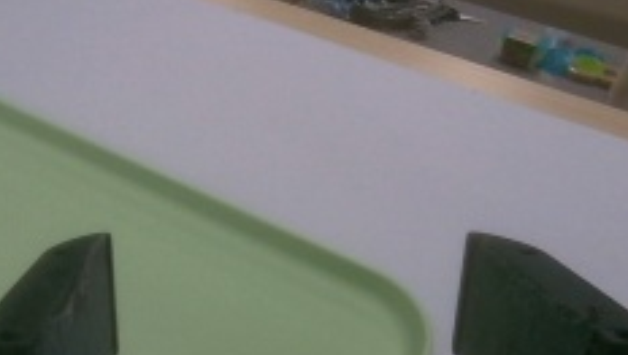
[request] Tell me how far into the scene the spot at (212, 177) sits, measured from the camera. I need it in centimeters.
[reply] 31.8
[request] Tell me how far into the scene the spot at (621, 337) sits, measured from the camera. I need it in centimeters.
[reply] 7.2
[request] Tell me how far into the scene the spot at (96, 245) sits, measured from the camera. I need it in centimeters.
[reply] 8.6
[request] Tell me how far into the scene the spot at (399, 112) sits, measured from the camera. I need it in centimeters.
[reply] 40.6
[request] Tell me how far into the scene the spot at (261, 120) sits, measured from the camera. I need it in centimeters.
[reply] 37.0
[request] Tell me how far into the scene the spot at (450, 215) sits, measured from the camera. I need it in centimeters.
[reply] 33.0
